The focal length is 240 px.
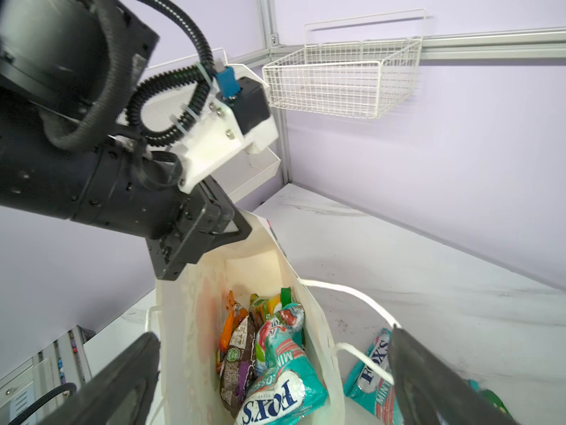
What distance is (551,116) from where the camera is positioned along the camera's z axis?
39.2 centimetres

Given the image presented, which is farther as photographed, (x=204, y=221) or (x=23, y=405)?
(x=23, y=405)

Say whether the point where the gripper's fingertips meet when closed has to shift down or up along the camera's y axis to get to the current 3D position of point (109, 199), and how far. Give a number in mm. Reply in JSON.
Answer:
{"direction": "up", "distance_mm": 55}

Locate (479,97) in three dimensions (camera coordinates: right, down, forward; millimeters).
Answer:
(347, -192, 437)

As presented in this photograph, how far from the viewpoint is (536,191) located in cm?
45.3

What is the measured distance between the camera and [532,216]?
0.475 meters

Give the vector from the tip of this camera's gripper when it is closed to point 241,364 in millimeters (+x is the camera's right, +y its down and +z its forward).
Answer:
(-50, 140, 222)

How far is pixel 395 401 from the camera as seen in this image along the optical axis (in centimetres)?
36.0

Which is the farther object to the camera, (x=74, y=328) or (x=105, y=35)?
(x=74, y=328)

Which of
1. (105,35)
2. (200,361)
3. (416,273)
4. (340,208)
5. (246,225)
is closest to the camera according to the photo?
(105,35)

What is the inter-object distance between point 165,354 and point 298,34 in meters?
0.682

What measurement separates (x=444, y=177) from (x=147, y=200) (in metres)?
0.596

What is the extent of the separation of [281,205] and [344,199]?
0.204 metres

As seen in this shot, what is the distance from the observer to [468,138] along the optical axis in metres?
0.480

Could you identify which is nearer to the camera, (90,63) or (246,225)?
(90,63)

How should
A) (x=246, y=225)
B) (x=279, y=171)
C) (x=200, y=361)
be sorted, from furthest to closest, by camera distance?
1. (x=279, y=171)
2. (x=200, y=361)
3. (x=246, y=225)

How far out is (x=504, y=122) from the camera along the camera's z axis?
0.433 m

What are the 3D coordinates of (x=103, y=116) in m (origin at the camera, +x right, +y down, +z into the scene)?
(-0.083, -0.041, 0.104)

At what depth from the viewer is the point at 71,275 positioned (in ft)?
1.668

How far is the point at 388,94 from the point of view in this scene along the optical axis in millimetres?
469

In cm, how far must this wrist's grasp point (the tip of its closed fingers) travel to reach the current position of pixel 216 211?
9.4

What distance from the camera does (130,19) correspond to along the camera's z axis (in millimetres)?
100

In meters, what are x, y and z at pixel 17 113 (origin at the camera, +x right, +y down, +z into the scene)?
(-0.129, -0.045, 0.107)

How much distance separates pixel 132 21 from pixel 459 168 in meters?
0.601

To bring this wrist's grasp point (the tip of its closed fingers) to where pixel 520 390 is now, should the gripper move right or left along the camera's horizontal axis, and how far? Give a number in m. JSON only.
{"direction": "right", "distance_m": 0.361}

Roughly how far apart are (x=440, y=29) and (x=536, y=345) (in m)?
0.522

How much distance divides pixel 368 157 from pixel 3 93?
0.659 m
